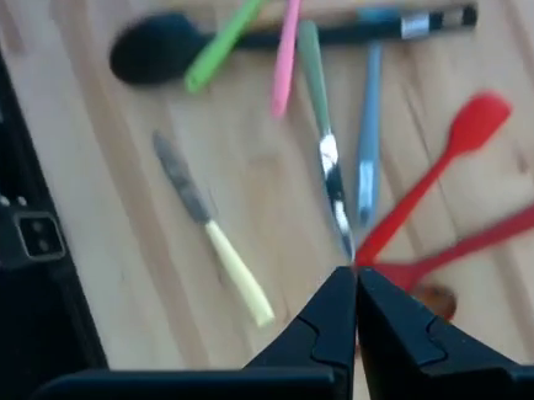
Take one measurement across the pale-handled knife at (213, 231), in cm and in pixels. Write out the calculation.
Real size ≈ 21.4 cm
Opposite edges: (154, 135), (269, 322)
Size in the image = √((269 - 154)² + (322 - 135)²) = 220 px
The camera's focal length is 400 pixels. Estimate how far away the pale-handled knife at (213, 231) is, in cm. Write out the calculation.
Distance from the camera = focal length · real size / size in the image = 400 · 21.4 / 220 = 38.9 cm
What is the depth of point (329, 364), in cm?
5.9
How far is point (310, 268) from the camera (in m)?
0.386
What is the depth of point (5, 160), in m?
0.391
